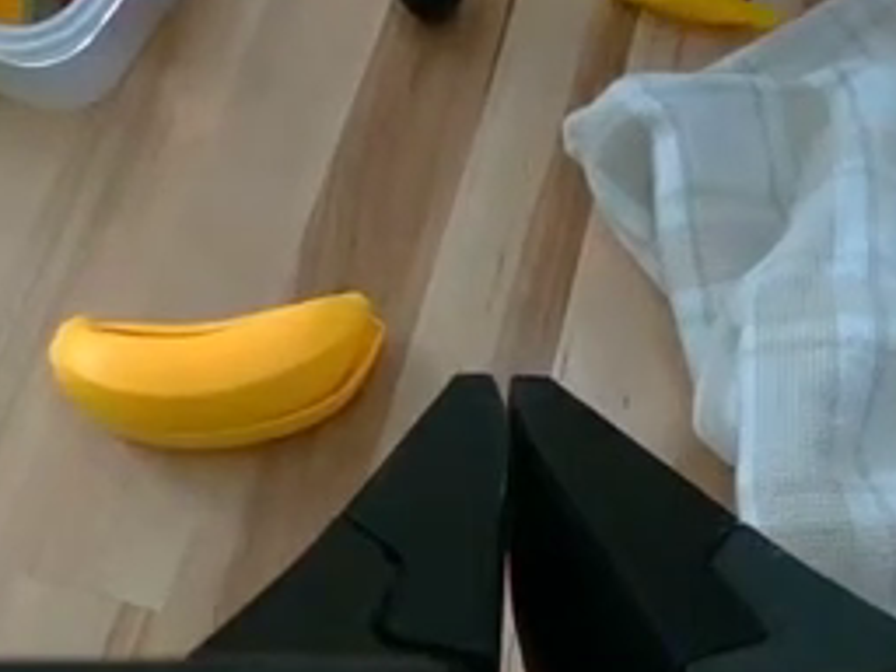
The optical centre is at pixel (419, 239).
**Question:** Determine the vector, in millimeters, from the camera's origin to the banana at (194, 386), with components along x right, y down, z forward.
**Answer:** -62, 41, 315

